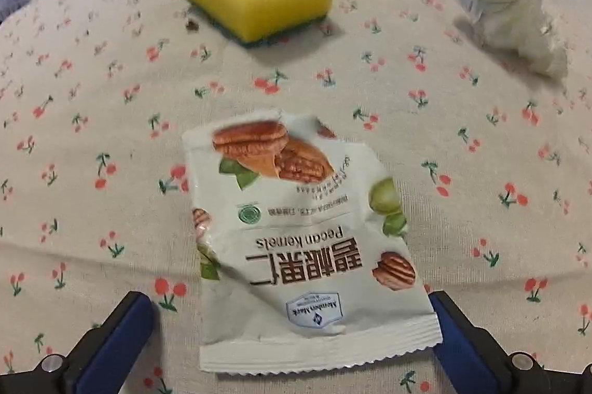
Operator: To land on the cherry-print bed cover near (536, 188), should the crinkled white nut packet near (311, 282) move up or down on screen?
Robot: up
Operator: Do you think the crinkled white nut packet is too wide for the gripper fingers if they open to 0.04 meters?
Robot: yes
Operator: Find the crinkled white nut packet in the image. Is the cherry-print bed cover near (536, 188) to the right or left of it?
Robot: right
